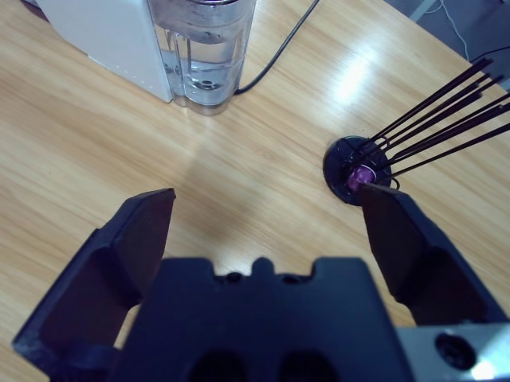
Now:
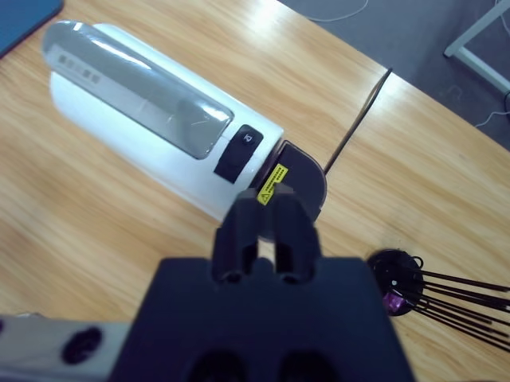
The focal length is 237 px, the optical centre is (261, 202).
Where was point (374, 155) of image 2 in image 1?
[330, 44]
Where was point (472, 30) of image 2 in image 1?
[419, 11]
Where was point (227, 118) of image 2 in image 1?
out of view
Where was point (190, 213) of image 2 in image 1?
[112, 86]
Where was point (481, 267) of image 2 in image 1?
[449, 161]
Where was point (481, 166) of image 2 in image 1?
[438, 66]
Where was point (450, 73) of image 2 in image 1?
hidden
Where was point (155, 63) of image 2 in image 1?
out of view
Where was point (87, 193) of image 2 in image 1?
out of view
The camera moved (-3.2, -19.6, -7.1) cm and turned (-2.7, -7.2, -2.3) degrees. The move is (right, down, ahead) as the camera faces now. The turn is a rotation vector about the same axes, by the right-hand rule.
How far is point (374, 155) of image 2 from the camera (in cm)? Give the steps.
Match in image 1: (330, 44)
Lens distortion: small
With the camera's turn undone = (330, 44) rotated by (2.7, 7.2, 2.3) degrees = (374, 23)
Parallax in y = 23 - 155 = -132 px
Pixels from centre = 23 - 202 = -179 px
Depth = (focal length * move down - pixels from centre * move ahead) / parallax = (237 * (-19.6) - (-179) * (-7.1)) / (-132) = (-4645.2 - 1270.9) / (-132) = -5916.1 / (-132) = 44.8 cm
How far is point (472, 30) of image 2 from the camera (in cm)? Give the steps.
Match in image 1: (419, 11)
Lens distortion: too large to triangulate
Depth by eye ~ 121.5 cm
